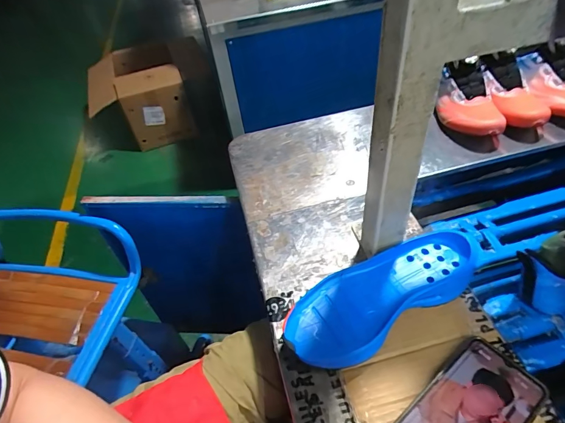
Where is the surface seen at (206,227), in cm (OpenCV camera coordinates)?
(-16.3, 3.5, 78.0)

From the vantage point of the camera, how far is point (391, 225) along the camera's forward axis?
0.43 meters

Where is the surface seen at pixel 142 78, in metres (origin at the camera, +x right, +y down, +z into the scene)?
(-0.780, -0.743, 2.015)

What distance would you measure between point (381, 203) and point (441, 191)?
0.27 metres

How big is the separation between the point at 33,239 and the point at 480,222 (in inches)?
60.25

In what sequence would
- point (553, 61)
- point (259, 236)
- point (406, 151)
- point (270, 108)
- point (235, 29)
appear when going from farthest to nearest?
point (270, 108), point (235, 29), point (553, 61), point (259, 236), point (406, 151)

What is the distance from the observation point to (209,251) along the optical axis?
0.86 meters

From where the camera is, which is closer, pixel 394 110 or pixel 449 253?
pixel 394 110

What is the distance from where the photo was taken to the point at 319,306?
40.7 cm

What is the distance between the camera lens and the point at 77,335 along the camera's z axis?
2.267ft

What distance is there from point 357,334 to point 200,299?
717 mm

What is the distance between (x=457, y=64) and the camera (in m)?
0.64

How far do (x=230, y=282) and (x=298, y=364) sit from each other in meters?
0.59

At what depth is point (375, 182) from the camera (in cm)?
39.7

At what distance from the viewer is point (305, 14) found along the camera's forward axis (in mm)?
1245

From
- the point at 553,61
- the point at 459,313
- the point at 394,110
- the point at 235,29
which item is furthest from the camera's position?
the point at 235,29

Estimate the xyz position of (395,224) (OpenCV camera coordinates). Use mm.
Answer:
(134, 16, 431)

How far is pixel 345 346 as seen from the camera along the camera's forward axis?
14.53 inches

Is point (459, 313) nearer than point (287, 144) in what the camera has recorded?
Yes

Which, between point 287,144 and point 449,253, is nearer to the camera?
point 449,253

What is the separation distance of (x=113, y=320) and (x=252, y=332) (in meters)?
0.35

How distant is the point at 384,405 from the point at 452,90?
21.95 inches

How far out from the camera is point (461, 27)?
27.0cm
